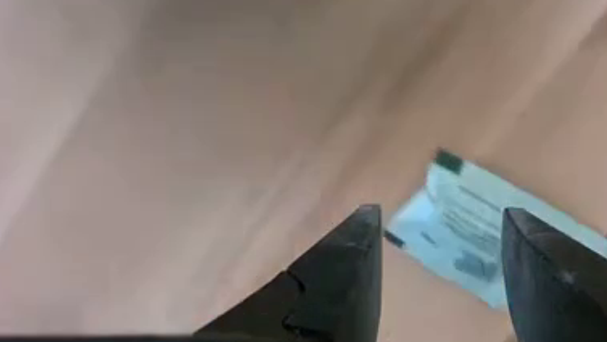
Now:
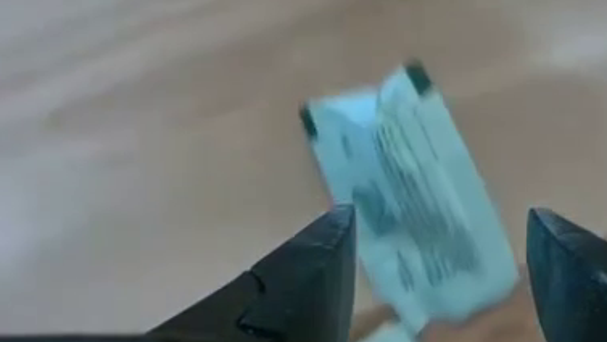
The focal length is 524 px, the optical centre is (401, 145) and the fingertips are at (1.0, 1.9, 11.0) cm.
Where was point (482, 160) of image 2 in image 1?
[534, 188]
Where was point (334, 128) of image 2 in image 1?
[412, 231]
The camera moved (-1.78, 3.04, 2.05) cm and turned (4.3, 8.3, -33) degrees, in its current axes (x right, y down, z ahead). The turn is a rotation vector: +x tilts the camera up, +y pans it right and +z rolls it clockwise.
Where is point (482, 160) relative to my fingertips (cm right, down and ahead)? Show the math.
Match in image 1: (534, 188)
Lens distortion: small
With the camera's turn undone = (534, 188) rotated by (-4.3, -8.3, 33) degrees = (406, 269)
Shift in y = 269 − 160 = 109 px
Pixels from centre = 269 − 145 = 124 px
Depth = (focal length × move down − pixels from centre × move ahead) ÷ shift = (524 × 3.04 − 124 × 2.05) ÷ 109 = (1592.96 − 254.2) ÷ 109 = 1338.76 ÷ 109 = 12.3 cm
Right of the camera = (x − centre x) × depth ÷ focal length = (482 − 401) × 12.3 ÷ 524 = 1.9 cm
Down from the camera = (y − centre y) × depth ÷ focal length = (160 − 145) × 12.3 ÷ 524 = 0.4 cm
Offset = (right, down, depth) − fingertips = (1.9, 0.4, 12.3) − (1.0, 1.9, 11.0) = (0.9, -1.5, 1.3) cm
Between the fingers? no
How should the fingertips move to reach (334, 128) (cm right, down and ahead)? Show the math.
Match in image 1: (412, 231)
Lens distortion: small
With the camera's turn undone = (412, 231) rotated by (-4.3, -8.3, 33) degrees = (278, 242)
Shift in y = 242 − 128 = 114 px
Pixels from centre = 242 − 145 = 97 px
Depth = (focal length × move down − pixels from centre × move ahead) ÷ shift = (524 × 3.04 − 97 × 2.05) ÷ 114 = (1592.96 − 198.85) ÷ 114 = 1394.11 ÷ 114 = 12.2 cm
Right of the camera = (x − centre x) × depth ÷ focal length = (334 − 401) × 12.2 ÷ 524 = -1.6 cm
Down from the camera = (y − centre y) × depth ÷ focal length = (128 − 145) × 12.2 ÷ 524 = -0.4 cm
Offset = (right, down, depth) − fingertips = (-1.6, -0.4, 12.2) − (1.0, 1.9, 11.0) = (-2.6, -2.3, 1.2) cm
Between the fingers? no
